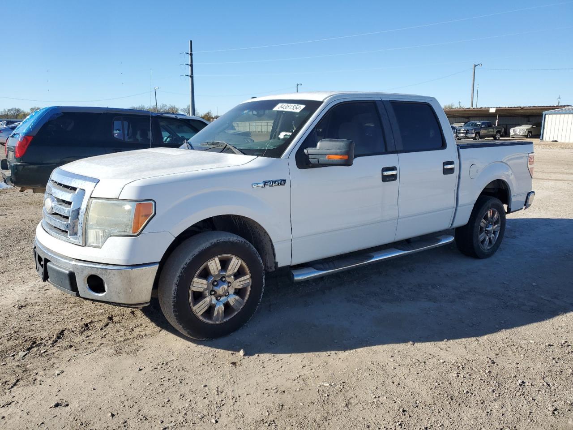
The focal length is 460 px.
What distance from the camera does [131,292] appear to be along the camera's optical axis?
3285 mm

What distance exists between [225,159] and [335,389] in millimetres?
2043

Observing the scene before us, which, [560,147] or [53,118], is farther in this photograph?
[560,147]

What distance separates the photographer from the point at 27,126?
7.54 metres

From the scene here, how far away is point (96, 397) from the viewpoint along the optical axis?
2.96m

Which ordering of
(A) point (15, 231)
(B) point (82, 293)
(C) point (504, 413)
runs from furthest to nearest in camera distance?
(A) point (15, 231), (B) point (82, 293), (C) point (504, 413)

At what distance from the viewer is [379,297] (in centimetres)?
462

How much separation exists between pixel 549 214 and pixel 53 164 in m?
8.88

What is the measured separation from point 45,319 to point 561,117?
45725 mm

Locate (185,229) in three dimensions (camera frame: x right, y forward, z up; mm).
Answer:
(-770, 3533, -111)

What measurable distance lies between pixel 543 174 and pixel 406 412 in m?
14.6

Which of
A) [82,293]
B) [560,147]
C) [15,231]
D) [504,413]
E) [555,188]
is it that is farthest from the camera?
[560,147]

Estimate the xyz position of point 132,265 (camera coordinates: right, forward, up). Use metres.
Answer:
(-1.07, 3.24, -0.36)

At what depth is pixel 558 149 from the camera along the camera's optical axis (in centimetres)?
2961

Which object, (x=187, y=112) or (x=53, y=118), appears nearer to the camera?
(x=53, y=118)

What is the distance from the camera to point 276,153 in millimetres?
3963

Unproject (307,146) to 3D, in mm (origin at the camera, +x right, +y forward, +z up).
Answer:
(184, 4086, 606)

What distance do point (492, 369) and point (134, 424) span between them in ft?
8.03

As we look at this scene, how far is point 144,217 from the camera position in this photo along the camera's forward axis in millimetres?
3232

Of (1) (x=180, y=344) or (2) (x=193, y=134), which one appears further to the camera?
(2) (x=193, y=134)

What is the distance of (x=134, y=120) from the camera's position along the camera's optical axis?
8.41 m

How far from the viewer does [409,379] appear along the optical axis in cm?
319

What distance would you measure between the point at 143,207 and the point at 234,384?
1.37 m
